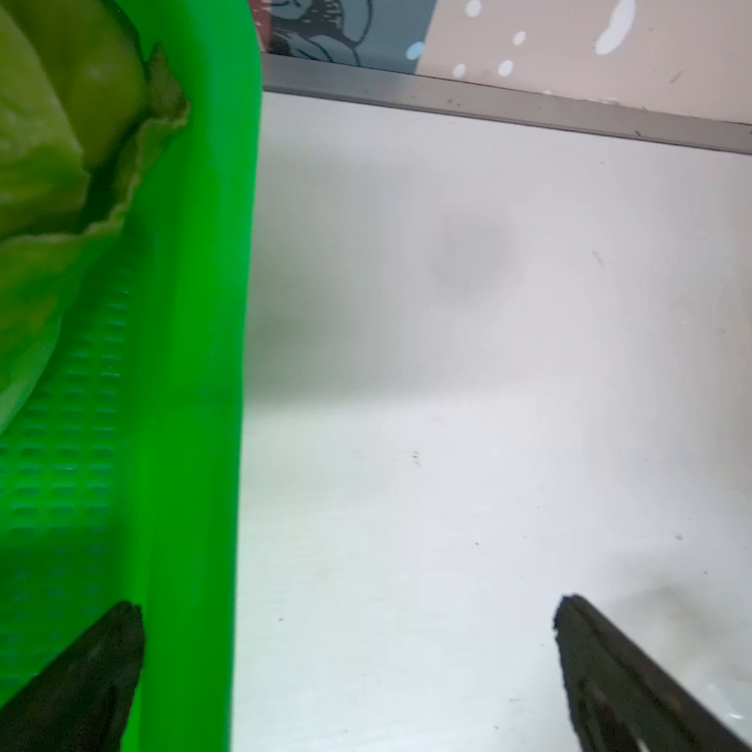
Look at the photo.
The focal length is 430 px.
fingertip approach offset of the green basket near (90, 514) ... 6.0 centimetres
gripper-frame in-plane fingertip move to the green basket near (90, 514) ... left 9.6 centimetres, down 2.9 centimetres
